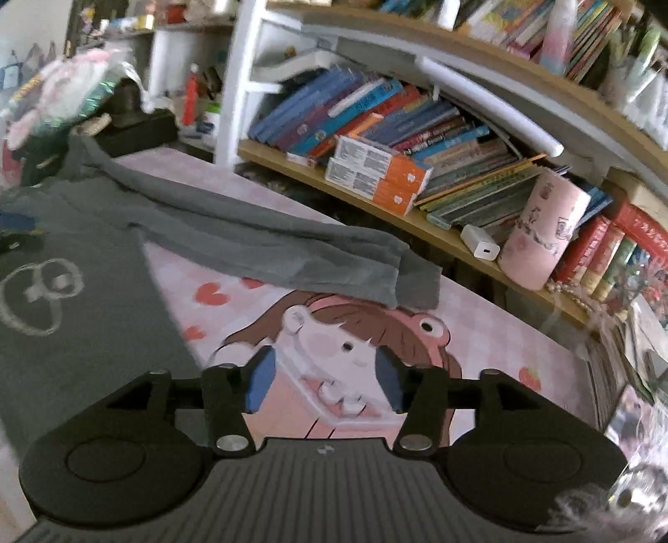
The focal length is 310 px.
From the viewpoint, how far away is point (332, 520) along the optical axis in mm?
37

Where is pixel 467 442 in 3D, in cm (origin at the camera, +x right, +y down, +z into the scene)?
(3.0, 3.4, 5.2)

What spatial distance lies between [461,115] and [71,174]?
624 millimetres

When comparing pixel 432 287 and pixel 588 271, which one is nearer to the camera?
pixel 432 287

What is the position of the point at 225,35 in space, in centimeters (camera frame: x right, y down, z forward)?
(-30.2, -75.7, 71.9)

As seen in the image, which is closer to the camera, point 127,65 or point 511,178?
point 511,178

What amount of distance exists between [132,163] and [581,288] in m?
0.87

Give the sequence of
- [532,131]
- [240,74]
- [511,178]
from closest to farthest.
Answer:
[532,131], [511,178], [240,74]

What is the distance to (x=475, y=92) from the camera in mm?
286

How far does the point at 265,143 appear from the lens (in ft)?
1.95

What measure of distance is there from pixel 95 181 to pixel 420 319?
1.627 ft

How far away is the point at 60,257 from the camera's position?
9.98 inches

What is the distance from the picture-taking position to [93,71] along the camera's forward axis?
421 millimetres

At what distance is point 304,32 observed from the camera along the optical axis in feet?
1.67

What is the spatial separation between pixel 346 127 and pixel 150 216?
0.35 meters

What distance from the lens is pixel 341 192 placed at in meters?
0.48

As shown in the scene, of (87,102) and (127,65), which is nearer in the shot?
(87,102)

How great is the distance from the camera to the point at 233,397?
0.07 meters

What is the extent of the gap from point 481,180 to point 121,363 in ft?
1.67

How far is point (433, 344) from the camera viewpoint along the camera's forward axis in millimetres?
307

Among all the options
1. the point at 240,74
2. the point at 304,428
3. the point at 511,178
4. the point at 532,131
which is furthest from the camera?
the point at 240,74

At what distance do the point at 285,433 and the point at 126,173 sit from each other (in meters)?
0.42

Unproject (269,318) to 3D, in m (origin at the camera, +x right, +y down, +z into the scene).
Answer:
(-0.049, 0.037, 0.285)
